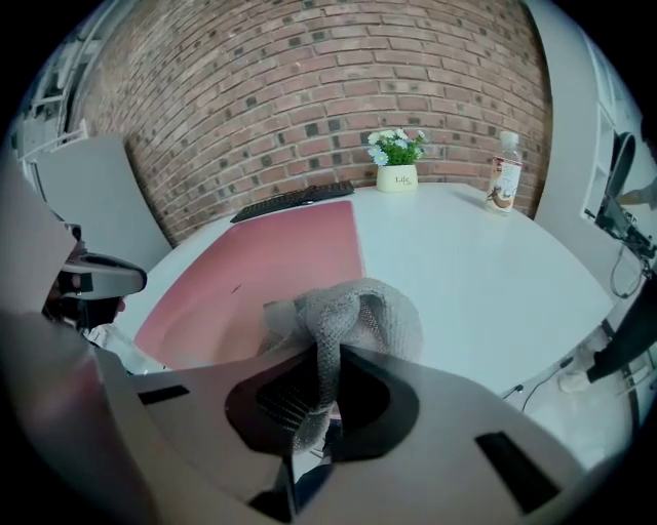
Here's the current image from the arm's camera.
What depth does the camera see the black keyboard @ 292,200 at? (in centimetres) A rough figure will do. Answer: approx. 46 cm
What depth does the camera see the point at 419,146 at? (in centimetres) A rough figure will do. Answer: approx. 33 cm
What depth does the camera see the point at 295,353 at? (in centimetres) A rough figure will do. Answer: approx. 9 cm
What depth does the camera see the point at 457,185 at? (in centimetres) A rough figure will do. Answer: approx. 42 cm
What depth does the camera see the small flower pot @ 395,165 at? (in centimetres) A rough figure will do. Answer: approx. 37 cm
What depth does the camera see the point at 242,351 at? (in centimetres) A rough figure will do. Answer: approx. 13 cm
